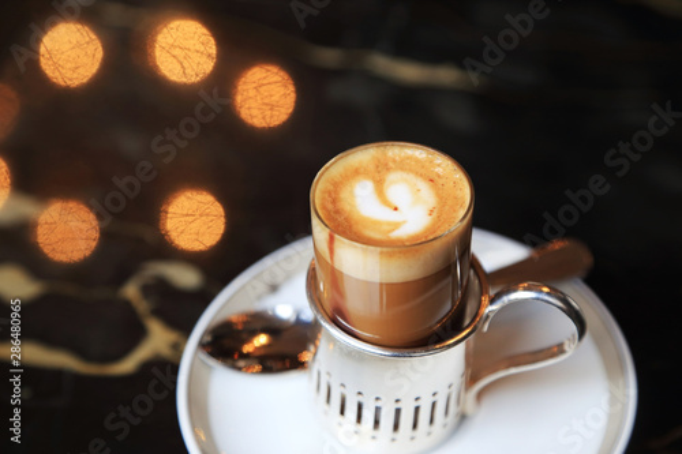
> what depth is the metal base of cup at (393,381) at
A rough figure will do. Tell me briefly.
The metal base of cup at (393,381) appears at a camera distance of 46 centimeters.
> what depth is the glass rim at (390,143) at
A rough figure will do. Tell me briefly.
The glass rim at (390,143) appears at a camera distance of 46 centimeters.
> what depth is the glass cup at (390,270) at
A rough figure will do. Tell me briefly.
The glass cup at (390,270) appears at a camera distance of 43 centimeters.
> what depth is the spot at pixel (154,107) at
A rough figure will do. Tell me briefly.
The spot at pixel (154,107) appears at a camera distance of 65 centimeters.
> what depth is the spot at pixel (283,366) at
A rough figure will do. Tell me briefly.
The spot at pixel (283,366) appears at a camera distance of 51 centimeters.
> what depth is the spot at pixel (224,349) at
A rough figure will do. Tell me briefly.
The spot at pixel (224,349) appears at a camera distance of 51 centimeters.
